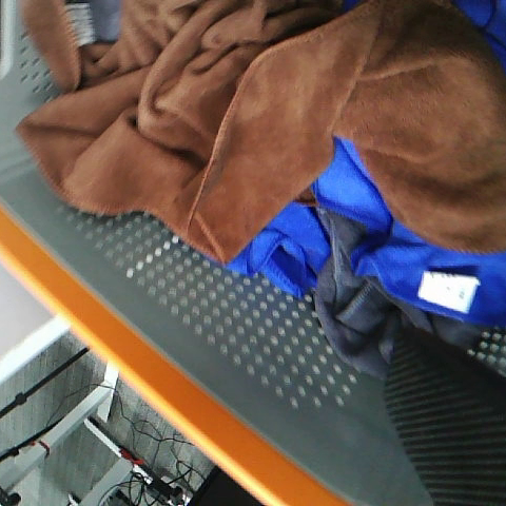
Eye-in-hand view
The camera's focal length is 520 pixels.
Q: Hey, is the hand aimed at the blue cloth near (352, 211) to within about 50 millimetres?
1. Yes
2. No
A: 2
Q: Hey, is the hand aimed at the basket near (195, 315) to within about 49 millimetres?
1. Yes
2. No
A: 2
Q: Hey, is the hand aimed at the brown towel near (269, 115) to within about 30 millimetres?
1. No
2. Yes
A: 1
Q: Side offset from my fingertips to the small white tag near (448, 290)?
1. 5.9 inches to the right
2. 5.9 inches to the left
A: 1
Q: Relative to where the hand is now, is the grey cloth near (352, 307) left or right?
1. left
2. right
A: 2
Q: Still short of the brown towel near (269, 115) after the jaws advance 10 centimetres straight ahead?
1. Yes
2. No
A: 1
